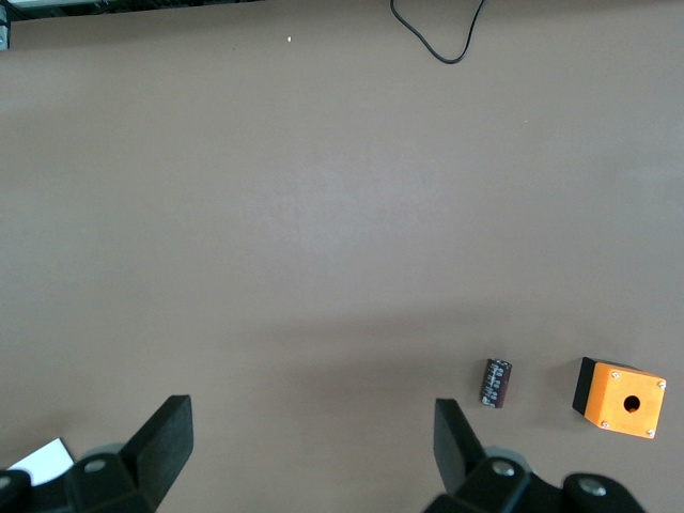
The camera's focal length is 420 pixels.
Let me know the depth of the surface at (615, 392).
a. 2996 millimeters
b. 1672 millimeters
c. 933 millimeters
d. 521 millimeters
d. 521 millimeters
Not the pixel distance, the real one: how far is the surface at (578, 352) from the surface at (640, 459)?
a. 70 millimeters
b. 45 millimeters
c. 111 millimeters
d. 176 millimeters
d. 176 millimeters
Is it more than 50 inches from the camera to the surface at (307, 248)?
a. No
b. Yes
a. No
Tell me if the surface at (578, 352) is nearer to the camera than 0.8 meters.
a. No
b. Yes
b. Yes
